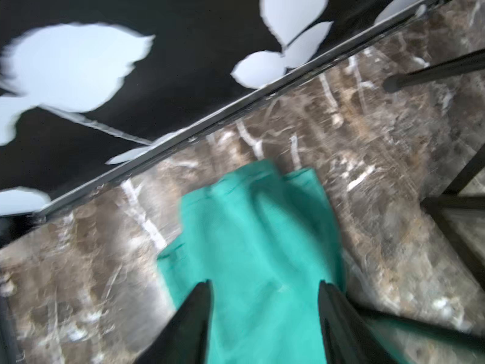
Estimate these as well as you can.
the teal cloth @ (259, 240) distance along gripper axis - 8.3 cm
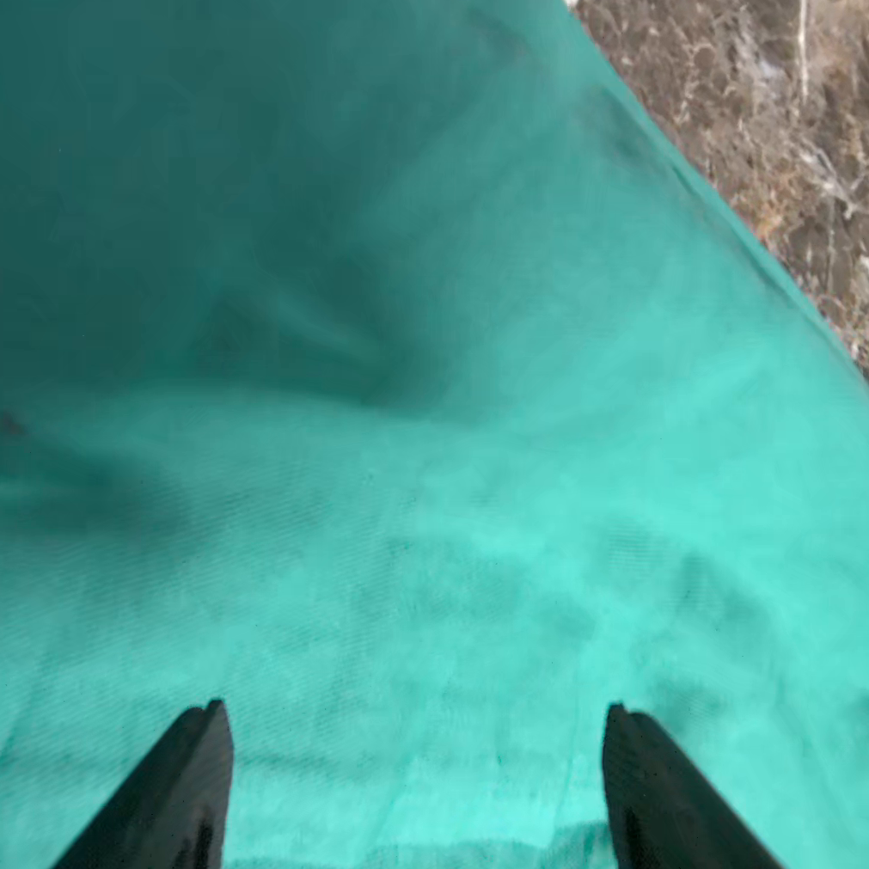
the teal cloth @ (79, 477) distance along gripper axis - 3.2 cm
